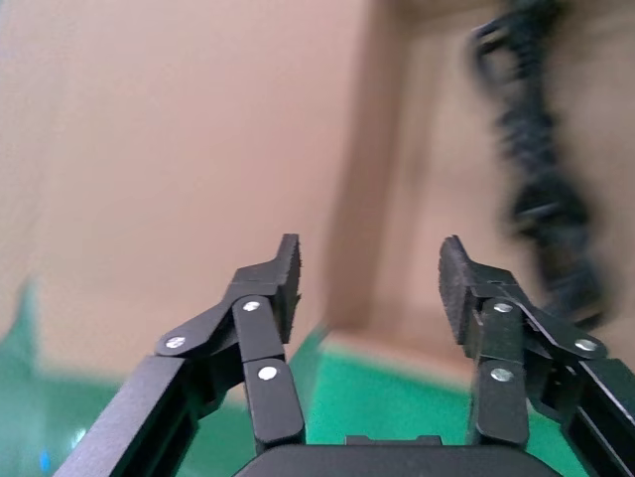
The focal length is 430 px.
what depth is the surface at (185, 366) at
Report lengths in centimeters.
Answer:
10.0
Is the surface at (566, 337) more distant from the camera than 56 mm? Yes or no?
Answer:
Yes
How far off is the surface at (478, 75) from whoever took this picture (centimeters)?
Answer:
25.9
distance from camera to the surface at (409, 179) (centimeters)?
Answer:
27.3
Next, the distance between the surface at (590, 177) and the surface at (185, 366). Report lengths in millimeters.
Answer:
227
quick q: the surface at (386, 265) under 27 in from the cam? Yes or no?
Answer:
Yes
